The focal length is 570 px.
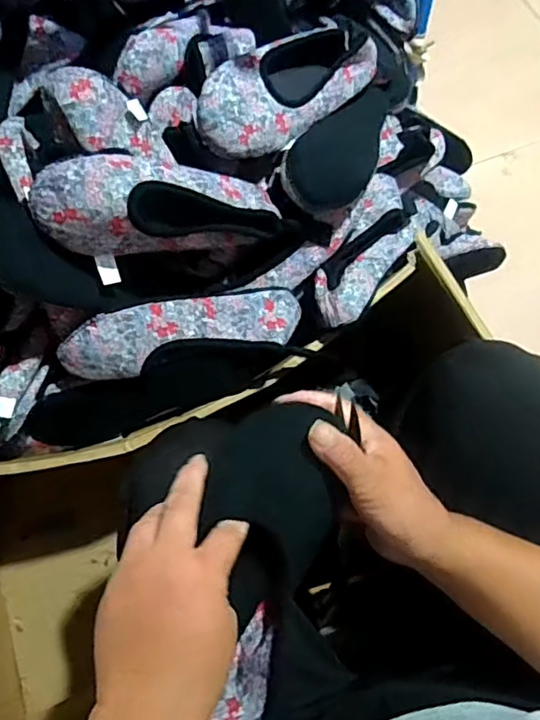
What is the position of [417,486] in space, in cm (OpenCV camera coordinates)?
(10.2, 8.7, 39.6)

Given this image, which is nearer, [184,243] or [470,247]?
[184,243]

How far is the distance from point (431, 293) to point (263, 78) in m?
0.314

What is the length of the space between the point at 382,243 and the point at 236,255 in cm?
17.7

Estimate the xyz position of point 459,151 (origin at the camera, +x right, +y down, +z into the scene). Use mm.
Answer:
(340, -375, 1028)

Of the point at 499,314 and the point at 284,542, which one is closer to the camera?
the point at 284,542

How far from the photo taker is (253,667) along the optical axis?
1.264ft

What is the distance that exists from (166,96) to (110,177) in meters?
0.179

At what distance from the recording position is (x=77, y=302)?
1.931 feet

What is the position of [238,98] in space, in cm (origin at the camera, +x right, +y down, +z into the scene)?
(-3.4, -28.2, 61.6)

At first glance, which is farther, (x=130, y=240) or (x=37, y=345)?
(x=37, y=345)

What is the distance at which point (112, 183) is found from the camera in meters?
0.529

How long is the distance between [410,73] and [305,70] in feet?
1.073

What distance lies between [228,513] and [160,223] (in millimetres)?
320

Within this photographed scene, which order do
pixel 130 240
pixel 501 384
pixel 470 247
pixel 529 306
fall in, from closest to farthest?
pixel 501 384 → pixel 130 240 → pixel 470 247 → pixel 529 306

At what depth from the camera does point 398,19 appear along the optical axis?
824 millimetres

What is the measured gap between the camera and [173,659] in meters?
0.298

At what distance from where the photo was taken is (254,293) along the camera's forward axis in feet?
2.051

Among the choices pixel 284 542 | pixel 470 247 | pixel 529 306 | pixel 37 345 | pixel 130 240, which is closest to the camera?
pixel 284 542

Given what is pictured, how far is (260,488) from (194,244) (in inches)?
12.53

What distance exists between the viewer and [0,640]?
78.1 cm

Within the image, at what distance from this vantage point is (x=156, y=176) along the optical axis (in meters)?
0.562

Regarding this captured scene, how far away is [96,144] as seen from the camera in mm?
567
